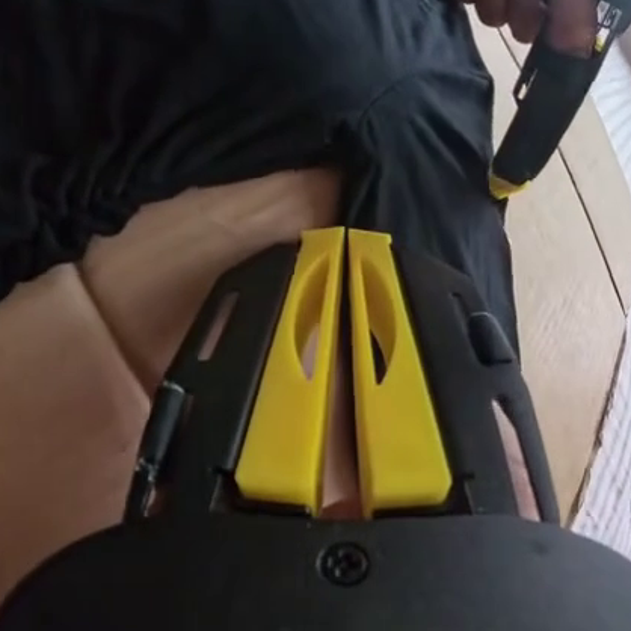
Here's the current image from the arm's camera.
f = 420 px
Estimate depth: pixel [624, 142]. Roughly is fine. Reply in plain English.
Maybe 86 cm.
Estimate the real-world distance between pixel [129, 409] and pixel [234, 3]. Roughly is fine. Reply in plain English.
They're about 24 cm apart.
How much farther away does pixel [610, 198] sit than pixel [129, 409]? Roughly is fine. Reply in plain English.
Roughly 44 cm.
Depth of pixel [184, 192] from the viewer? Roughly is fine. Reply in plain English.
I'd say 20 cm.
